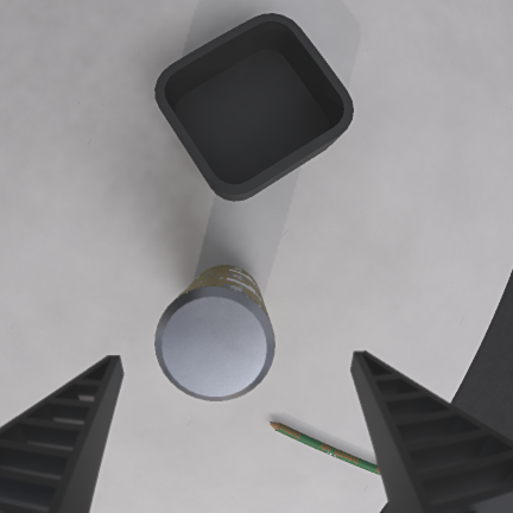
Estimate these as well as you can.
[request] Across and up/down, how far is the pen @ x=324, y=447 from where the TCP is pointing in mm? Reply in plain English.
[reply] To face the pen @ x=324, y=447 head-on, the hand should translate 73 millimetres right and 192 millimetres down.
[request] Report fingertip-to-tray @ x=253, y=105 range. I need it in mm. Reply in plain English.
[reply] Right now, the tray @ x=253, y=105 is 231 millimetres from the gripper tips.
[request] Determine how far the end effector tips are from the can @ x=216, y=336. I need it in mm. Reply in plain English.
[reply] The Euclidean distance from the gripper fingertips to the can @ x=216, y=336 is 56 millimetres.
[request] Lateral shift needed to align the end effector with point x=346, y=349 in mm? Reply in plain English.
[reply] The side offset from the fingertips to point x=346, y=349 works out to 87 millimetres right.
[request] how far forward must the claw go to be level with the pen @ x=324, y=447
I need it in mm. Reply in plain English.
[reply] Only counting the approach direction, the pen @ x=324, y=447 is forward of the fingertip plane by 116 millimetres.
